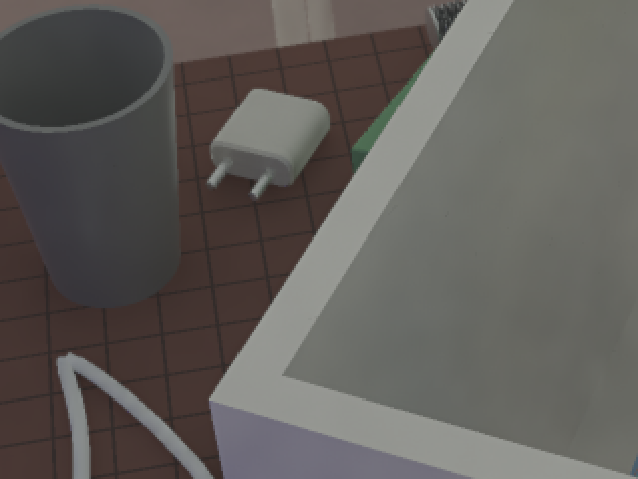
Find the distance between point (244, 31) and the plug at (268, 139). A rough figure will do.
144 cm.
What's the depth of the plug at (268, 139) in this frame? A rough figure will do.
75 cm.
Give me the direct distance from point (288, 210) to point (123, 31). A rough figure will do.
10 cm.
